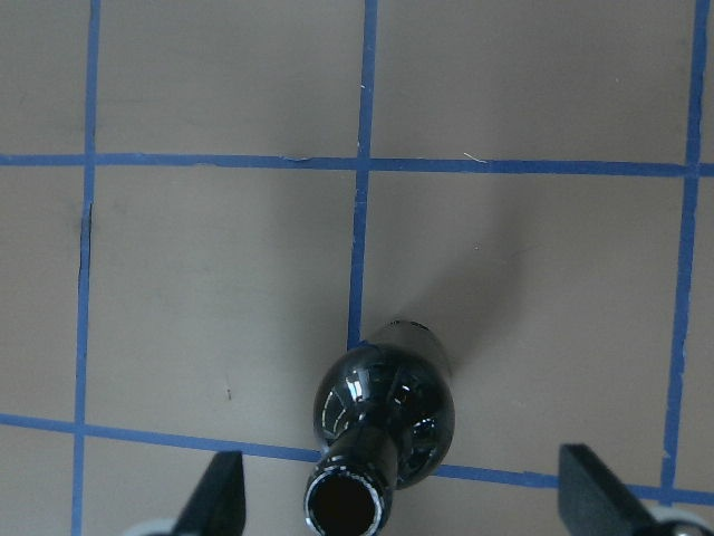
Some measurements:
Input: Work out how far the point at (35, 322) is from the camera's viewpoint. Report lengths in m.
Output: 0.459
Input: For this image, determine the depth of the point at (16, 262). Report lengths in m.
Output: 0.461
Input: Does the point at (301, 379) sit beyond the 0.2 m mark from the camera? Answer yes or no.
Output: yes
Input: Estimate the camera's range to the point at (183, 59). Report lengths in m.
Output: 0.432
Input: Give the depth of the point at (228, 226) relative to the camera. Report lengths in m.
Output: 0.428
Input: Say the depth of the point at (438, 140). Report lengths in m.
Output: 0.400
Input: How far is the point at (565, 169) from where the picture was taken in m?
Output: 0.386
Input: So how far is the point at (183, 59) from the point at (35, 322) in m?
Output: 0.266
